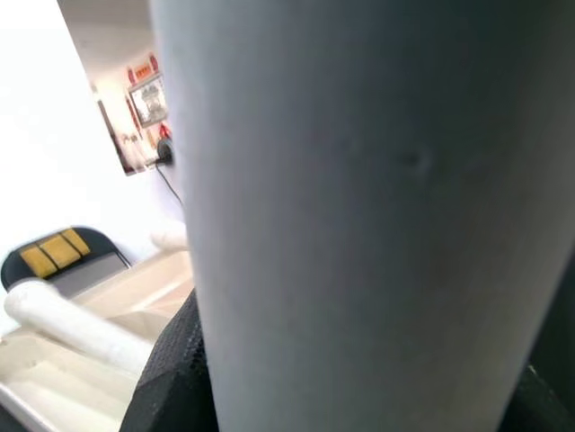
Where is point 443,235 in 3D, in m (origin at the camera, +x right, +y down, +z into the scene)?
(0.019, 0.003, 0.044)

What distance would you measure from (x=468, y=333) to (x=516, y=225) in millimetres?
17

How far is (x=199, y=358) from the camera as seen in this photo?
0.062 m

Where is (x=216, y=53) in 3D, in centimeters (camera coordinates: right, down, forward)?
(-0.8, -1.8, 4.3)

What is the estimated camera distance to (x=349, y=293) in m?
0.048

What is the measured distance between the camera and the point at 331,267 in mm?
47

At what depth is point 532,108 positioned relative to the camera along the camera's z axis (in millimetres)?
39

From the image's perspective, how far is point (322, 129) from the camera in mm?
41

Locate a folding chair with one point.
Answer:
(63, 256)

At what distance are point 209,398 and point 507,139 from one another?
2.32 inches

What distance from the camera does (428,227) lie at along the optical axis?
4.4 cm

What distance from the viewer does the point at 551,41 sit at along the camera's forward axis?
0.123 feet

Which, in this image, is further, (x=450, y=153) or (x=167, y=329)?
(x=167, y=329)

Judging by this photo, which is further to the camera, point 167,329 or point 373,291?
point 167,329

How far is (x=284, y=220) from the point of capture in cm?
4.7

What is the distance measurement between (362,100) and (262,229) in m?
0.020
